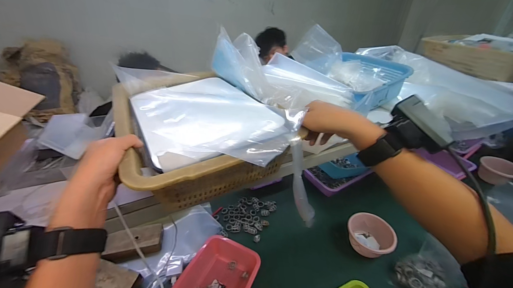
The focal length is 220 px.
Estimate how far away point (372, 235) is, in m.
0.722
